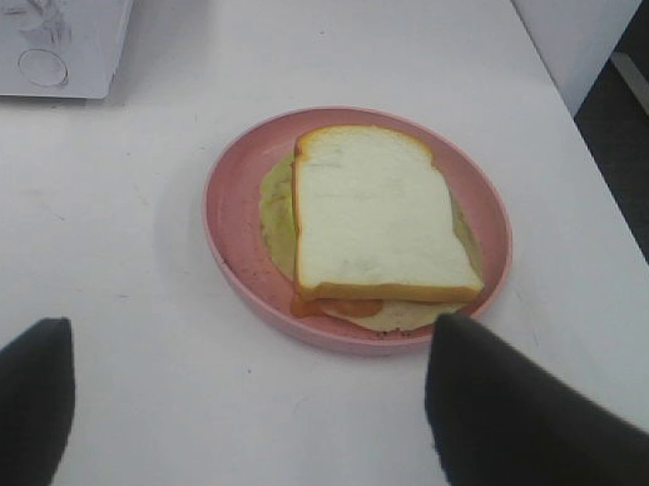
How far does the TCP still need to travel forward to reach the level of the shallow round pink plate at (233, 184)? 33.6cm
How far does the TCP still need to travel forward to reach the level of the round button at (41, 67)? 39.3cm
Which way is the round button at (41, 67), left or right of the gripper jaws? Left
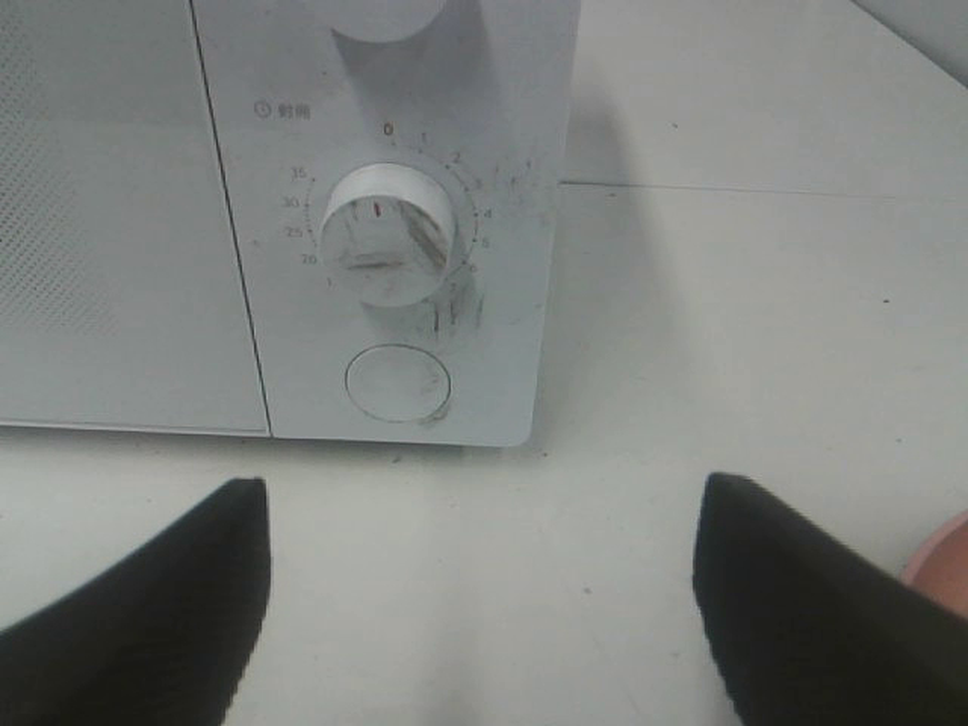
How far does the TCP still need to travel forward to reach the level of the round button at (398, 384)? 13.1cm
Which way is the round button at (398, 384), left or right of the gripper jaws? Left
